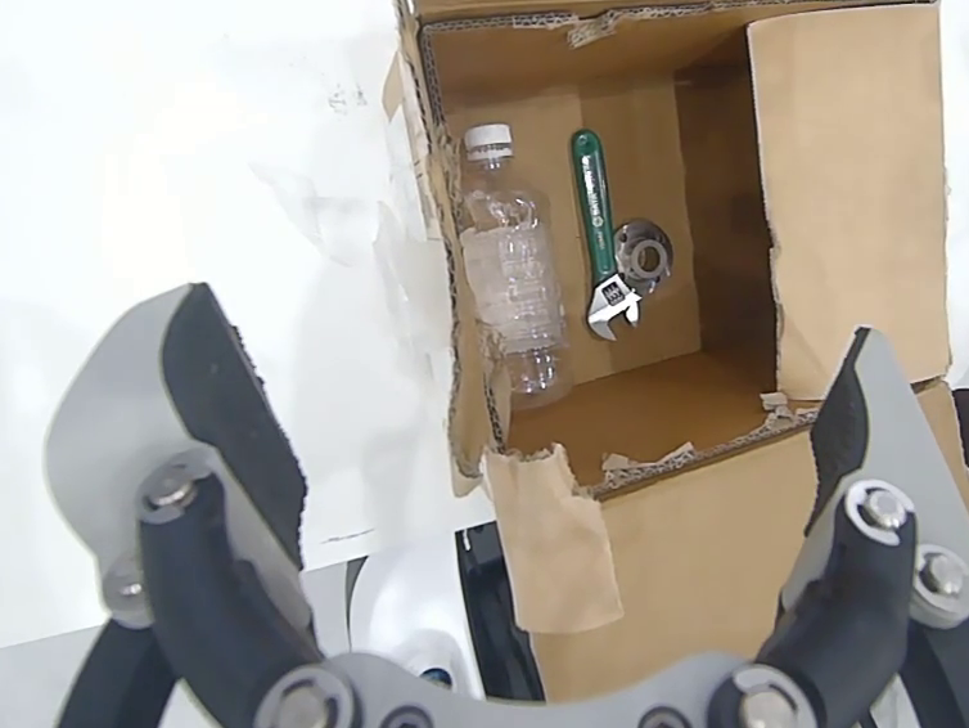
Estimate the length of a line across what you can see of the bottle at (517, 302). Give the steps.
Actual span ≈ 18.9 cm
Endpoints: (485, 125), (536, 405)
Span in the image = √((536 - 485)² + (405 - 125)²) = 285 px
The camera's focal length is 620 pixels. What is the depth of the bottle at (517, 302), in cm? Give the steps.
Depth = focal length · actual span / span in the image = 620 · 18.9 / 285 = 41.1 cm
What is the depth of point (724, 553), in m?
0.327
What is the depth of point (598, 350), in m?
0.477
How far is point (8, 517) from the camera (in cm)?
35.9
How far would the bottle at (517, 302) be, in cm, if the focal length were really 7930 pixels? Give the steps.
Depth = focal length · actual span / span in the image = 7930 · 18.9 / 285 = 525.9 cm
